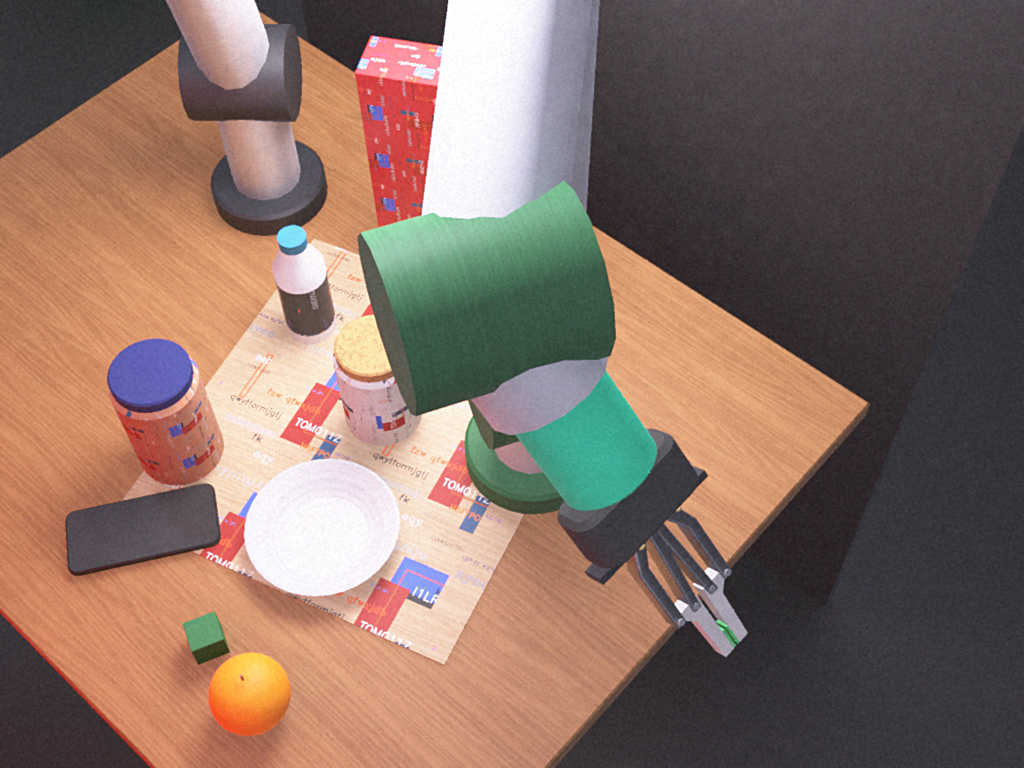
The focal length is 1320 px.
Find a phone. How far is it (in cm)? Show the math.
Pixel: (142, 529)
Endpoints: (67, 545), (217, 513)
Size in the image = sqrt((217 - 67)^2 + (545 - 513)^2) = 153 px
Real size ≈ 15.1 cm
Distance = focal length * real size / size in the image = 1320 * 15.1 / 153 = 130.3 cm
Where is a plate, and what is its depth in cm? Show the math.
Pixel: (322, 527)
Endpoints: (245, 527), (398, 527)
Size in the image = 398 - 245 = 153 px
Real size ≈ 15.3 cm
Distance = focal length * real size / size in the image = 1320 * 15.3 / 153 = 132.0 cm
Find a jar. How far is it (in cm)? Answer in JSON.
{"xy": [370, 386], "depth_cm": 130.1}
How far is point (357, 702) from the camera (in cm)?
123.7
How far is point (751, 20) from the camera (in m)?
1.329
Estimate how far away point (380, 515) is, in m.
1.332
